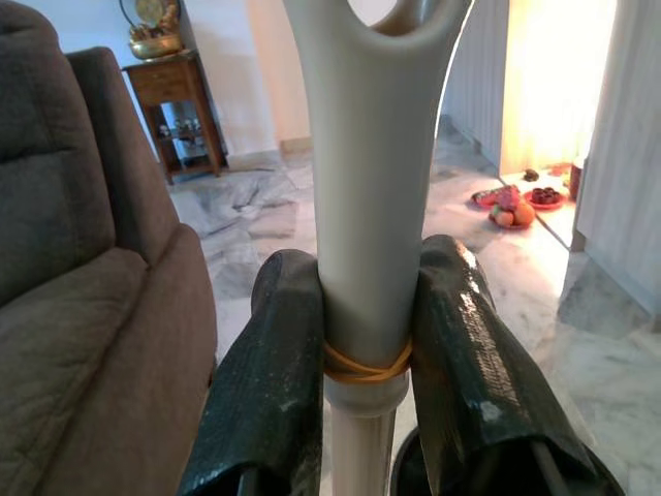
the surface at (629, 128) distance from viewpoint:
110 cm.
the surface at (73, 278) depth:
76 cm.
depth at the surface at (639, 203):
110 cm.
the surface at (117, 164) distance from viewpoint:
78 cm.
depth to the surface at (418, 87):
6 cm.
